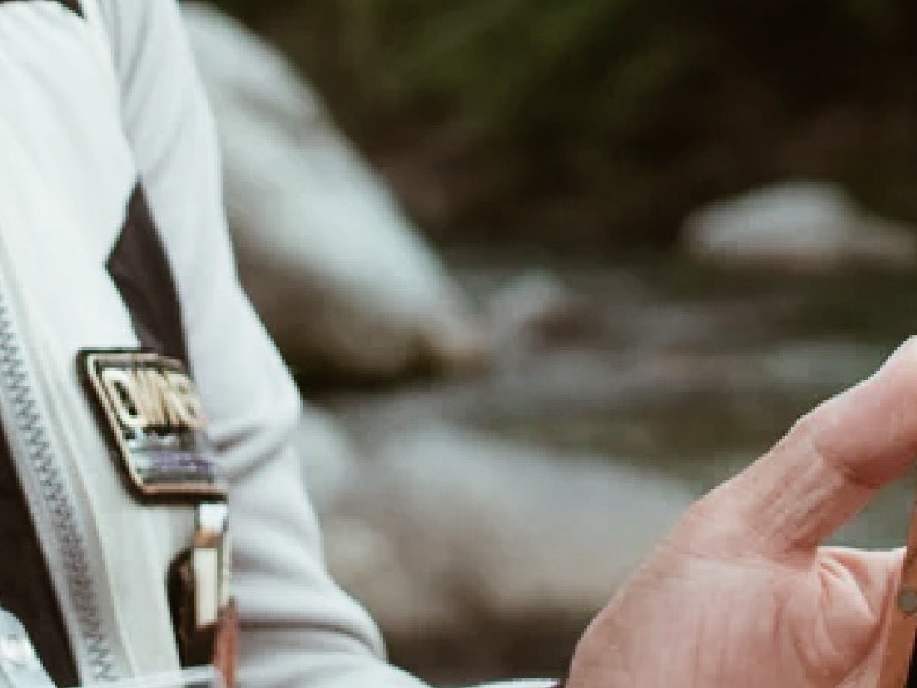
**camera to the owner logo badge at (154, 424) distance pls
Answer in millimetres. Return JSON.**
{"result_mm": 1147}

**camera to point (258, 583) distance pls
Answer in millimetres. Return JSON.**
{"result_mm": 1226}

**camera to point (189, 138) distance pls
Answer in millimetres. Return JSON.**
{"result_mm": 1242}

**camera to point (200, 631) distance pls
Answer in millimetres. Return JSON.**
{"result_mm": 1162}

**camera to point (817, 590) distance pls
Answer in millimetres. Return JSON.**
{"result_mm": 1029}

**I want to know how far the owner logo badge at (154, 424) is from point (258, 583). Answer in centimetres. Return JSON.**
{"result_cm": 9.6}

